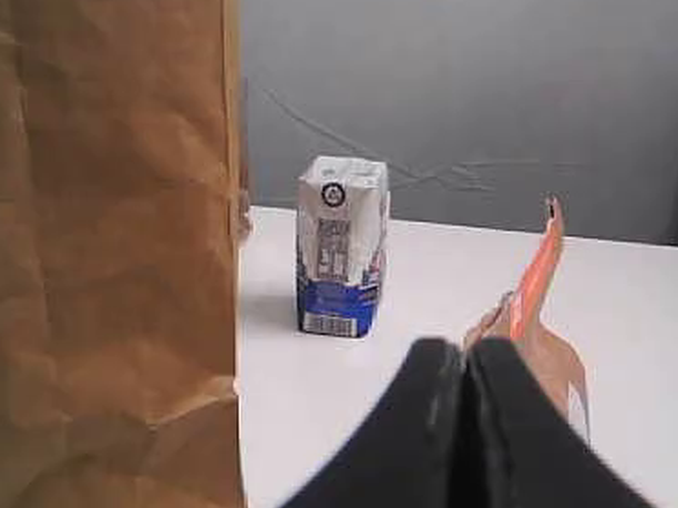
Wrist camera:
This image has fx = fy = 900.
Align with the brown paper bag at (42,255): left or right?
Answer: left
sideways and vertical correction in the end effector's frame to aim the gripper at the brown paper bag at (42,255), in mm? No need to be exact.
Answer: left 132 mm, then down 46 mm
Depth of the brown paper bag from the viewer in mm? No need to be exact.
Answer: 293 mm
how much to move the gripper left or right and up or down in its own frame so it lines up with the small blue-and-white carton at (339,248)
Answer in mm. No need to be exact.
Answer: left 60 mm, then down 131 mm
